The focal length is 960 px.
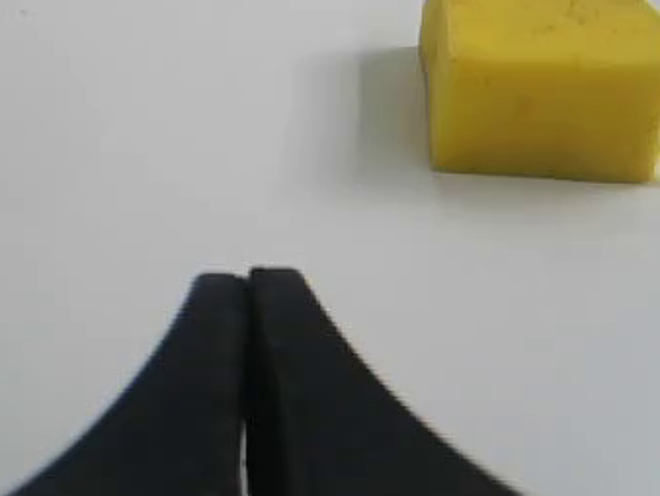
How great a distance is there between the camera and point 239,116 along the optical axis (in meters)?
0.474

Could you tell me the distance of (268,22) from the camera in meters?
0.550

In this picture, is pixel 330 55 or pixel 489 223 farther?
pixel 330 55

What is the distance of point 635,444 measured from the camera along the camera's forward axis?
341mm

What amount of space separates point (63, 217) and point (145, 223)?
36 mm

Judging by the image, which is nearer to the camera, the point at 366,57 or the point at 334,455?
the point at 334,455

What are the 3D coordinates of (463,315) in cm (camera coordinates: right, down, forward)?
(5.0, 2.5, 38.0)

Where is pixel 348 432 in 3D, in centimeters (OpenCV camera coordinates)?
(0.1, 1.5, 8.1)

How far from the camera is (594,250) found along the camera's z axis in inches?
16.27

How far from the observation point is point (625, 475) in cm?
33.1

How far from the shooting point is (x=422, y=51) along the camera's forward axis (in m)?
0.522

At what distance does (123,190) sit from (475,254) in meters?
0.154

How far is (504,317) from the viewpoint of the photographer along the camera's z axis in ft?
1.248

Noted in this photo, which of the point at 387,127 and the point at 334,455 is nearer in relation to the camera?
the point at 334,455

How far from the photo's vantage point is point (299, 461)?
0.076m

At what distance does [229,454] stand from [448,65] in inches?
13.96

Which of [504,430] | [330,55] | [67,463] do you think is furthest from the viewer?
[330,55]

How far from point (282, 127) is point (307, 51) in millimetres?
79

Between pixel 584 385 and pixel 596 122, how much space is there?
12.7cm

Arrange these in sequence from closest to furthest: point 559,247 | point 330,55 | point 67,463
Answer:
1. point 67,463
2. point 559,247
3. point 330,55

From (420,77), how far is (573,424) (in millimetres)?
226

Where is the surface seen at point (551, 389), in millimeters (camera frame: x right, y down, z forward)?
(76, 48, 355)

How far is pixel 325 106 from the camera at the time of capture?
1.590 ft
